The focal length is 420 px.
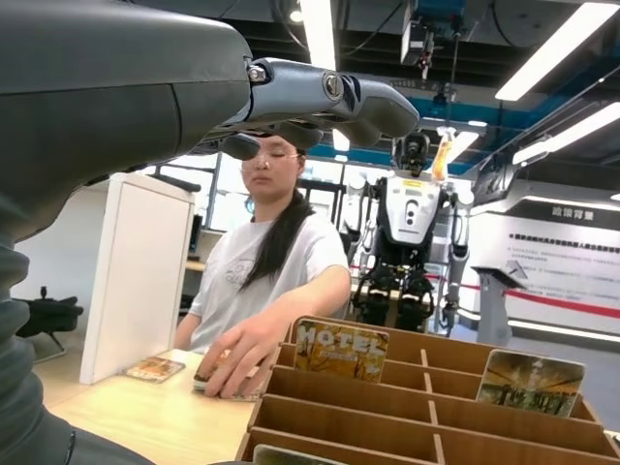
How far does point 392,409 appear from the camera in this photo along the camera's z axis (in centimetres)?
24.7

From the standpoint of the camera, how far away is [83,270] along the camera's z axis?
0.60m

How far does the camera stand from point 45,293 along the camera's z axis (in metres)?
0.59

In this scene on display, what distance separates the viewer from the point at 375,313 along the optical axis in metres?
2.14

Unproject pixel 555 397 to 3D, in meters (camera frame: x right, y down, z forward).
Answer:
(0.141, 0.095, 0.241)

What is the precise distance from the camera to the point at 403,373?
270 mm

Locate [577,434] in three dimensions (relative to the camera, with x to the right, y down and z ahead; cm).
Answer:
(15.2, 11.5, 23.8)

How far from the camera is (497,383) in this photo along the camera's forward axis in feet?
0.80

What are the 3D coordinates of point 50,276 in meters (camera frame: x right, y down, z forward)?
(-0.372, 0.063, 0.592)

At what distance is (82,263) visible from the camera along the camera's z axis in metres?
0.60

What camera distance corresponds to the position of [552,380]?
0.781ft

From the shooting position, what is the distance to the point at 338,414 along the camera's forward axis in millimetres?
228
